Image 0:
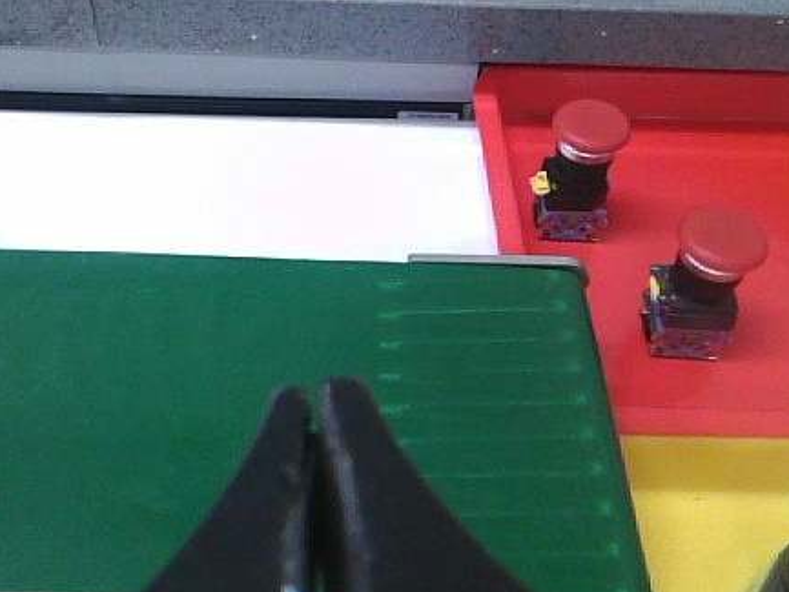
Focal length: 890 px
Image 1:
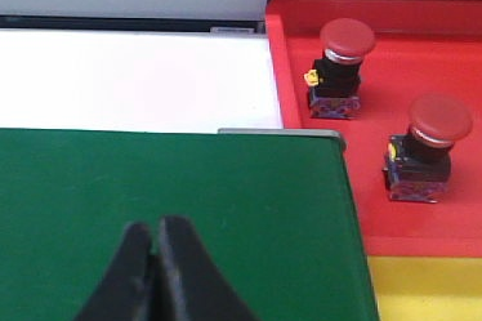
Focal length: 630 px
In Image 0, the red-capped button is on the right.
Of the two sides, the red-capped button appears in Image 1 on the right.
